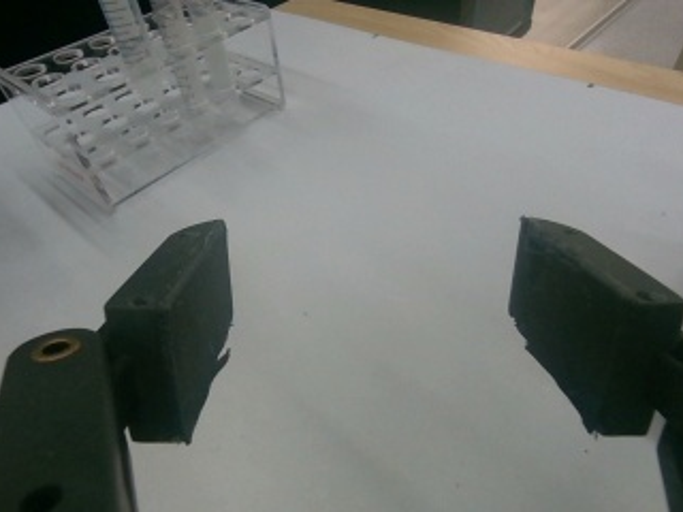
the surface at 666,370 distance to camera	7cm
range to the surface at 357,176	29cm
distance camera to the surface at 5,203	30cm
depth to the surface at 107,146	27cm
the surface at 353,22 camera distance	52cm
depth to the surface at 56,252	26cm
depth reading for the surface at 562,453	17cm
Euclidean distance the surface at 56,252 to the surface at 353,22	41cm
